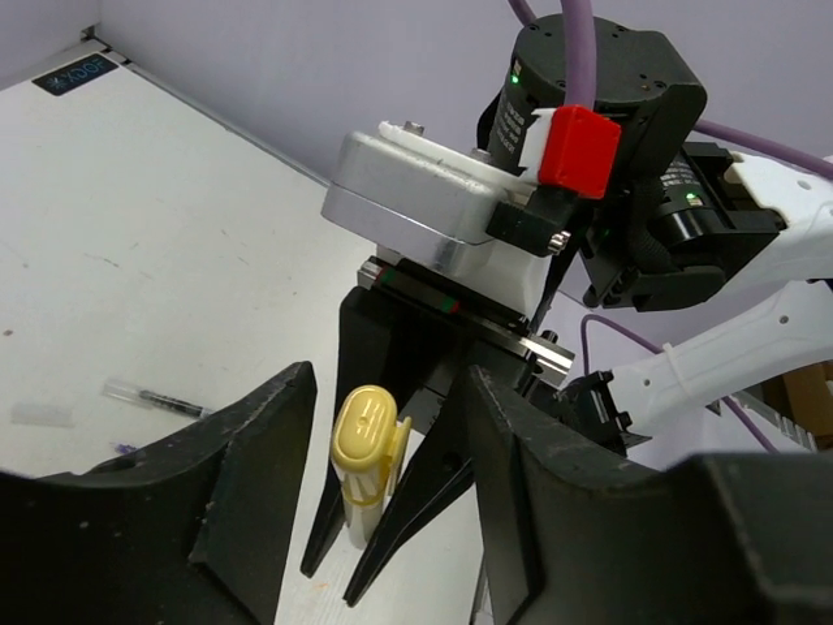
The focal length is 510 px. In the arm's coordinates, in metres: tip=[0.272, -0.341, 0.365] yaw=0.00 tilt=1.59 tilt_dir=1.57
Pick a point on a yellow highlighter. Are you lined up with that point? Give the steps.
Yellow highlighter: at (368, 445)
Where the gripper would land if lowered straight down: (212, 603)
Error right in the picture ~ -0.007 m (measured in the arm's xy plane; from this camera angle, the point appears right of the landing spot)
Error up in the picture ~ -0.027 m (measured in the arm's xy plane; from this camera angle, the point appears above the landing spot)
Picture right, in the arm's axes = (cos(yaw), sin(yaw)) = (cos(0.00), sin(0.00)) = (1.000, 0.000)
Picture up, in the arm's axes = (-sin(yaw), cos(yaw)) = (0.000, 1.000)
Move = error right * picture right + error up * picture up = -0.007 * (1.000, 0.000) + (-0.027) * (0.000, 1.000) = (-0.007, -0.027) m
New position = tip + move = (0.272, -0.341) + (-0.007, -0.027) = (0.265, -0.368) m
Length of the move = sqrt((-0.007)**2 + (-0.027)**2) = 0.028 m
Lined up (within 0.02 m)? 0.028 >= 0.02, so no
